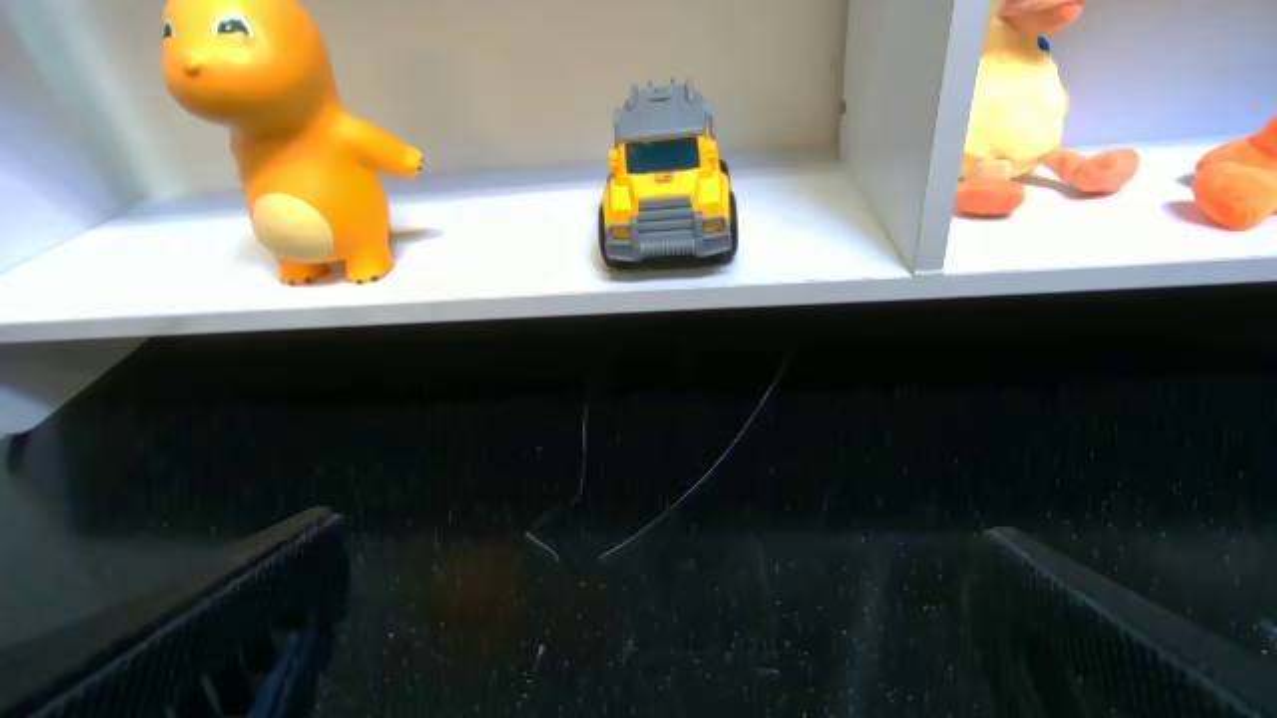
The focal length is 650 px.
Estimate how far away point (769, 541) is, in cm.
28.3
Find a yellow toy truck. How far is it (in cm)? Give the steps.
Position in the image: (667, 212)
Edges: (609, 177), (727, 171)
Apparent size = √((727 - 609)² + (177 - 171)²) = 118 px
Real size ≈ 5.2 cm
Distance from the camera = focal length · real size / apparent size = 650 · 5.2 / 118 = 28.6 cm
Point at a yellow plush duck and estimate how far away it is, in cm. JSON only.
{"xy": [1022, 98], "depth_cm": 31.6}
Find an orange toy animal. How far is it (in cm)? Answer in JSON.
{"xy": [250, 80], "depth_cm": 26.5}
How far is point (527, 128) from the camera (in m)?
0.46
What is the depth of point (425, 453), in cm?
35.7
